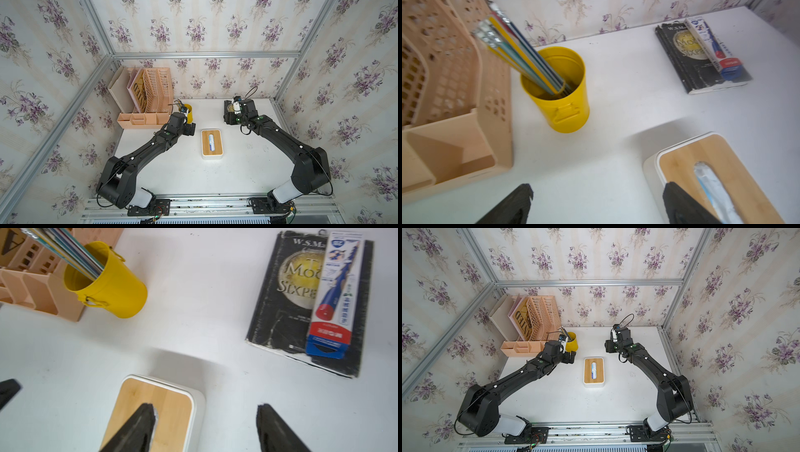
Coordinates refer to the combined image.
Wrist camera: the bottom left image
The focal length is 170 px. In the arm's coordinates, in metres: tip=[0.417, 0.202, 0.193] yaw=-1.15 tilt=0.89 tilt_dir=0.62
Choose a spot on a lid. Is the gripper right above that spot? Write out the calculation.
Lid: at (167, 402)
Spot straight below the gripper: (230, 400)
Error right in the image ≈ -0.080 m
Error up in the image ≈ 0.000 m
Image right, in the arm's axes = (cos(yaw), sin(yaw)) = (cos(-1.15), sin(-1.15)) = (0.408, -0.913)
Image up, in the arm's axes = (-sin(yaw), cos(yaw)) = (0.913, 0.408)
Move = error right × image right + error up × image up = -0.080 × (0.408, -0.913) + 0.000 × (0.913, 0.408) = (-0.033, 0.073) m
Target = tip + move = (0.417, 0.202) + (-0.033, 0.073) = (0.384, 0.275) m
Distance to move = √((-0.033)² + 0.073²) = 0.080 m
Lined up (within 0.02 m)? 0.080 ≥ 0.02, so no
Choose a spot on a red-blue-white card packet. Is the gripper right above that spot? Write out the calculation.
Red-blue-white card packet: at (336, 293)
Spot straight below the gripper: (230, 400)
Error right in the image ≈ 0.167 m
Error up in the image ≈ 0.141 m
Image right, in the arm's axes = (cos(yaw), sin(yaw)) = (cos(-1.15), sin(-1.15)) = (0.408, -0.913)
Image up, in the arm's axes = (-sin(yaw), cos(yaw)) = (0.913, 0.408)
Move = error right × image right + error up × image up = 0.167 × (0.408, -0.913) + 0.141 × (0.913, 0.408) = (0.197, -0.095) m
Target = tip + move = (0.417, 0.202) + (0.197, -0.095) = (0.614, 0.107) m
Distance to move = √(0.197² + (-0.095)²) = 0.219 m
Lined up (within 0.02 m)? 0.219 ≥ 0.02, so no
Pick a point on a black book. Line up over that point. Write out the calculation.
Black book: at (292, 293)
Spot straight below the gripper: (230, 400)
Error right in the image ≈ 0.115 m
Error up in the image ≈ 0.158 m
Image right, in the arm's axes = (cos(yaw), sin(yaw)) = (cos(-1.15), sin(-1.15)) = (0.408, -0.913)
Image up, in the arm's axes = (-sin(yaw), cos(yaw)) = (0.913, 0.408)
Move = error right × image right + error up × image up = 0.115 × (0.408, -0.913) + 0.158 × (0.913, 0.408) = (0.191, -0.041) m
Target = tip + move = (0.417, 0.202) + (0.191, -0.041) = (0.608, 0.161) m
Distance to move = √(0.191² + (-0.041)²) = 0.195 m
Lined up already (within 0.02 m)? 0.195 ≥ 0.02, so no
